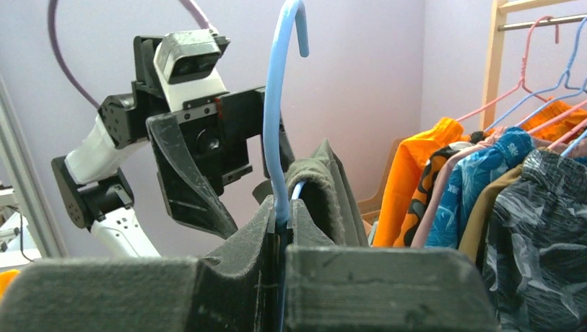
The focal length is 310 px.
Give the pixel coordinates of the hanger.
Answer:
(271,125)

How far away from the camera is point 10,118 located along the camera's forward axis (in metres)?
0.61

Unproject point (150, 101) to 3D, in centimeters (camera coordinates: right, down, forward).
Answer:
(-16.5, -7.4, 36.3)

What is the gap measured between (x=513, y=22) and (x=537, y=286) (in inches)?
17.55

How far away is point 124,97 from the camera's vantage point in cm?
37.6

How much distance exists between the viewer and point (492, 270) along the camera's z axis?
336 mm

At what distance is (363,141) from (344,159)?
7.8 centimetres

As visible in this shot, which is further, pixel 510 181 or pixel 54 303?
pixel 510 181

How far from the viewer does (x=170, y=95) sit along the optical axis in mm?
274

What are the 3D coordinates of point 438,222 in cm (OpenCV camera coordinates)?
(18.0, 7.0, 38.4)

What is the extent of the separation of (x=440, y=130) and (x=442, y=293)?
524 millimetres

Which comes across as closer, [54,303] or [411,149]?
[54,303]

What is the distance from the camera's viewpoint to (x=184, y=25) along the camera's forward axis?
0.68 m

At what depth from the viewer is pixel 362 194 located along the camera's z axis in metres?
0.99

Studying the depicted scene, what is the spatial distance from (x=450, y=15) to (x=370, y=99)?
29.1 centimetres

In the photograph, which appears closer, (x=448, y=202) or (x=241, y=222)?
(x=448, y=202)

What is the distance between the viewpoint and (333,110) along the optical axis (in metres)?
0.87

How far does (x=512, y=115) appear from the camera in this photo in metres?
0.66
